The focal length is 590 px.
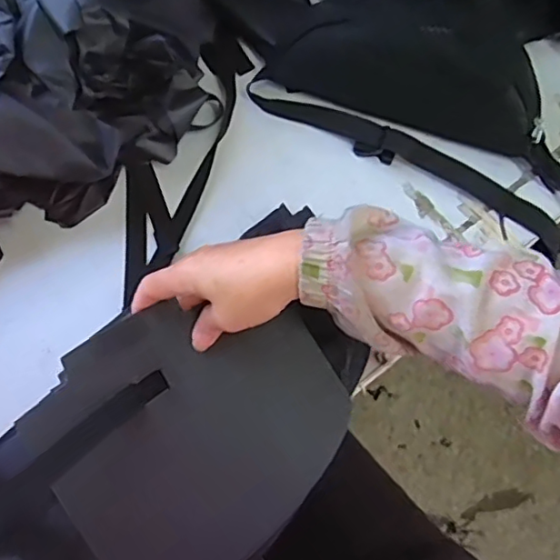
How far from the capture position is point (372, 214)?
15.62 inches

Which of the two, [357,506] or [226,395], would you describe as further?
[357,506]

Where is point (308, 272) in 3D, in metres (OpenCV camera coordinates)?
(0.018, -0.005, 0.370)

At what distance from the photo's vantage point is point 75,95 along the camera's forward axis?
51.0 cm

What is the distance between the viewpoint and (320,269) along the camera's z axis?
0.369 metres

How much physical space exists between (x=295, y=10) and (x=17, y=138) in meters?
0.320

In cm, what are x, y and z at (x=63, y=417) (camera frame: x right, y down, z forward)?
(-15.5, 9.9, 40.9)

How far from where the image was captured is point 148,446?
42.5 centimetres

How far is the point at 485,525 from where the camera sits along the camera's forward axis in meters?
1.184

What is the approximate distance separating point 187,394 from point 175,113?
0.885ft

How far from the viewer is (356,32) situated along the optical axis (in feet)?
2.013

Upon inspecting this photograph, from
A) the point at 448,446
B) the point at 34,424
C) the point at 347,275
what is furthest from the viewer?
the point at 448,446

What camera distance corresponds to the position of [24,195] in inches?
22.32

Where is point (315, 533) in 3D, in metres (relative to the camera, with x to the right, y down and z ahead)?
(0.036, 0.254, 0.582)

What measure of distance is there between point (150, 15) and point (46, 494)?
1.415ft

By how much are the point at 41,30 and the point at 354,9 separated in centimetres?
30.3

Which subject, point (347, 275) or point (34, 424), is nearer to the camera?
point (347, 275)

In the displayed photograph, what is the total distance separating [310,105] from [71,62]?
0.794 ft

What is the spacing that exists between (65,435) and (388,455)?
934 millimetres

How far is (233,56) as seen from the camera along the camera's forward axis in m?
0.656

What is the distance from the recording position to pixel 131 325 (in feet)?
1.427

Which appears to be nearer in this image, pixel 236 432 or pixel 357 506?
pixel 236 432

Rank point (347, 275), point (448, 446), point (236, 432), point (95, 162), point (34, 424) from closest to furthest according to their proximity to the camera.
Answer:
point (347, 275)
point (34, 424)
point (236, 432)
point (95, 162)
point (448, 446)
